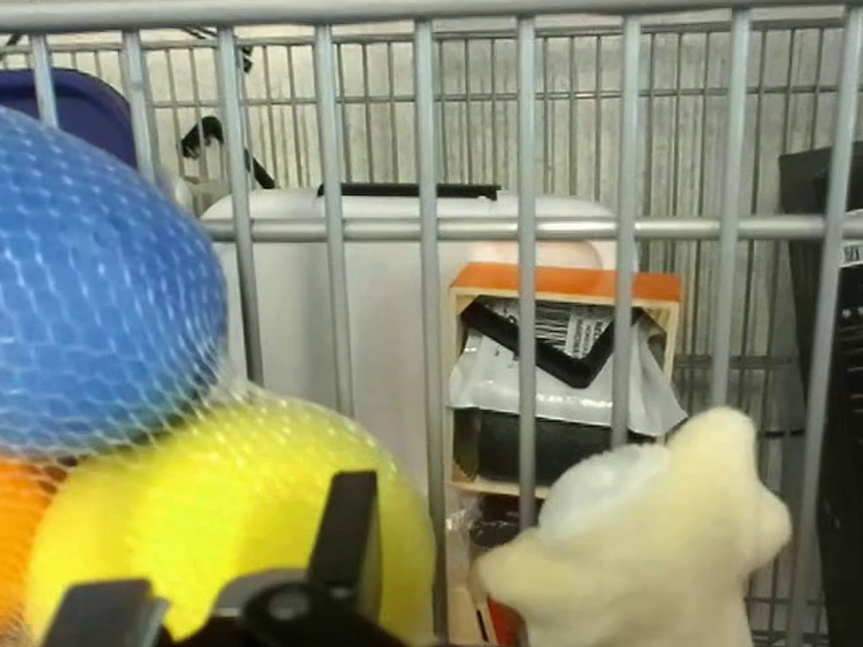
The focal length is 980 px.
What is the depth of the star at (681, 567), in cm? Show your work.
Actual size ≈ 5.8 cm
Edges: (526, 631), (790, 524)
Size in the image = sqrt((790 - 526)^2 + (631 - 524)^2) = 285 px
Depth = focal length * actual size / size in the image = 980 * 5.8 / 285 = 19.9 cm
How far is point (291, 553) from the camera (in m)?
0.179
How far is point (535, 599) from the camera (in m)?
0.192
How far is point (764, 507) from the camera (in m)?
0.196
